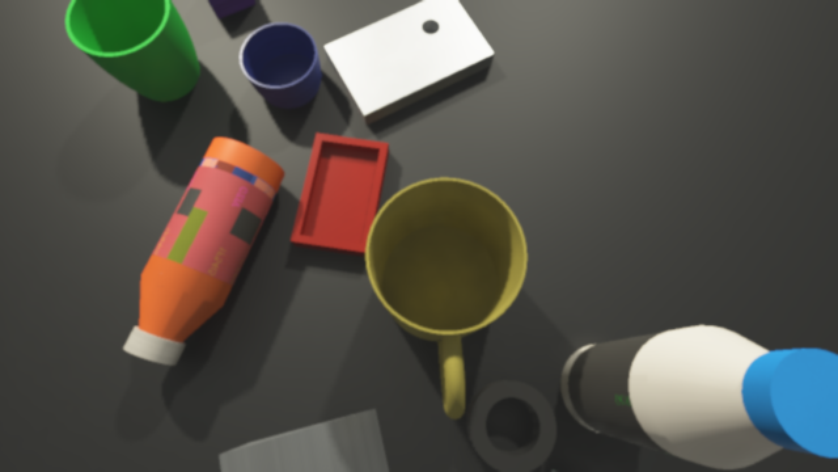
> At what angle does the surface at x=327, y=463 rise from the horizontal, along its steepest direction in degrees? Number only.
31
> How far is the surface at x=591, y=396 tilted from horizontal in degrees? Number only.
90
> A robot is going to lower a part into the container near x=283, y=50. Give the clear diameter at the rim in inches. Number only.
2.0
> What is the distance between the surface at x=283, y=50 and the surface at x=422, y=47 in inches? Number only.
4.2
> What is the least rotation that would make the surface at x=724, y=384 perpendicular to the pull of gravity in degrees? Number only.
68
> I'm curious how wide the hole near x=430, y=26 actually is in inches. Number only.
0.6
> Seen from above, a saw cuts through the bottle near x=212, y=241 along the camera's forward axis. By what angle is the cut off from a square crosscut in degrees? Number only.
70
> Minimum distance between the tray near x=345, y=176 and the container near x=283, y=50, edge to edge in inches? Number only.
1.2
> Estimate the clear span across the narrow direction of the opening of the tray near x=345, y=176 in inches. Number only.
1.7
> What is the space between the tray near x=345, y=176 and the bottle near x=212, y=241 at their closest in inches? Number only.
0.5
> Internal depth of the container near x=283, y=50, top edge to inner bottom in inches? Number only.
1.1
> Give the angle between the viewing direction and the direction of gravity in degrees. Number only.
17
